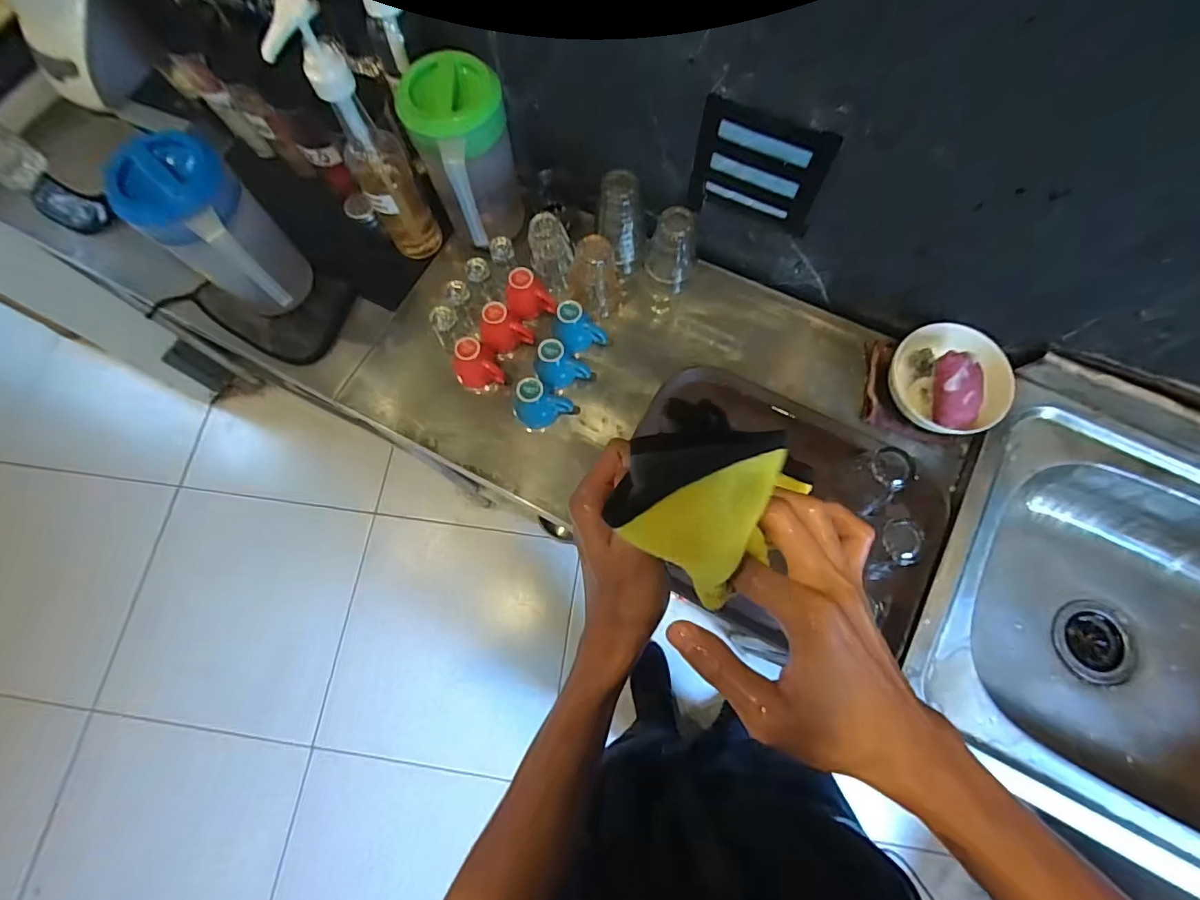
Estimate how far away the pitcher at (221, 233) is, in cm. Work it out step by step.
Edges: (117, 149), (313, 285)
Physical size ≈ 31.4 cm
Size in pixels = √((313 - 117)² + (285 - 149)²) = 239 px
Focal length ≈ 510 px
Depth = focal length × physical size / size in pixels = 510 × 31.4 / 239 = 67.0 cm
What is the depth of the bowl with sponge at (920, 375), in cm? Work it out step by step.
Edges: (887, 378), (1015, 378)
Physical size ≈ 16.4 cm
Size in pixels = 1015 - 887 = 128 px
Depth = focal length × physical size / size in pixels = 510 × 16.4 / 128 = 65.3 cm
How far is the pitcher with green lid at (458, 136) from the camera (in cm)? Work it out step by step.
Edges: (423, 55), (516, 237)
Physical size ≈ 28.0 cm
Size in pixels = √((516 - 423)² + (237 - 55)²) = 204 px
Depth = focal length × physical size / size in pixels = 510 × 28.0 / 204 = 70.0 cm
